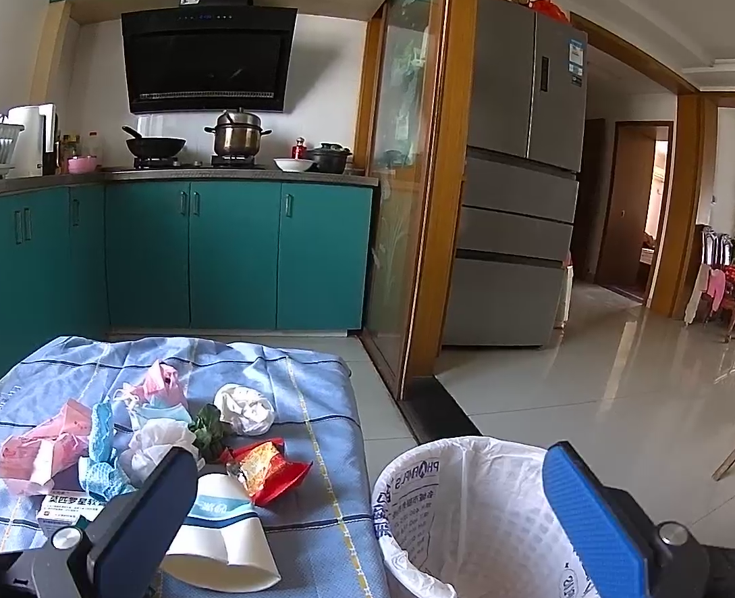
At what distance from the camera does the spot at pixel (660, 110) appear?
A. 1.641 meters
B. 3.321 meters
B. 3.321 meters
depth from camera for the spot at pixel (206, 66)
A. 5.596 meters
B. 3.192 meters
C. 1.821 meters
C. 1.821 meters
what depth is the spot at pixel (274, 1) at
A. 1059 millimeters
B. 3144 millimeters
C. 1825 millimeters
C. 1825 millimeters
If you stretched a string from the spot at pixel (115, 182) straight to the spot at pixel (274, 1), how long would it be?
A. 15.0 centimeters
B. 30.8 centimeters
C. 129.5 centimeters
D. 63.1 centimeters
C. 129.5 centimeters
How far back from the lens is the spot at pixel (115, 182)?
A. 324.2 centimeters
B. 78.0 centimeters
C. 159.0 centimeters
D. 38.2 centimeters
C. 159.0 centimeters
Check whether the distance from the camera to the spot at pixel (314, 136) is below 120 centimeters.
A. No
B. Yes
A. No
